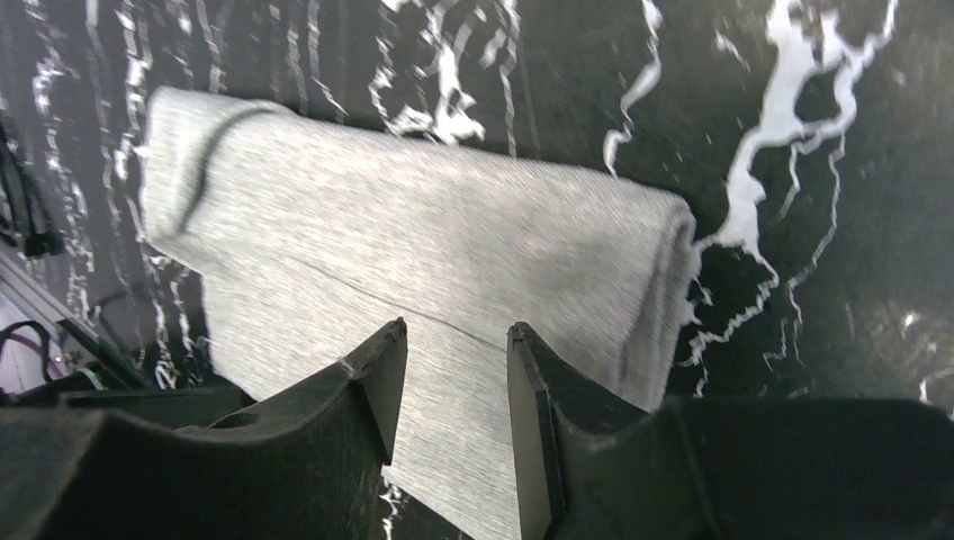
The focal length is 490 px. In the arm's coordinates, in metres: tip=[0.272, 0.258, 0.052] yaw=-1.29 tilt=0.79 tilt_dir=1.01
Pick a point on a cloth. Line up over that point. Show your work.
Cloth: pixel (345, 227)
Where the gripper would land: (498, 304)
Offset right in the picture ~ -0.068 m
Offset up in the picture ~ 0.020 m
Picture right, in the arm's axes = (cos(yaw), sin(yaw)) = (cos(-1.29), sin(-1.29)) = (0.277, -0.961)
Picture up, in the arm's axes = (-sin(yaw), cos(yaw)) = (0.961, 0.277)
Move = offset right * picture right + offset up * picture up = -0.068 * (0.277, -0.961) + 0.020 * (0.961, 0.277) = (0.000, 0.071) m
New position = tip + move = (0.272, 0.258) + (0.000, 0.071) = (0.272, 0.329) m
Length of the move = sqrt(0.000**2 + 0.071**2) = 0.071 m
Lined up already (within 0.02 m)? 0.071 >= 0.02, so no
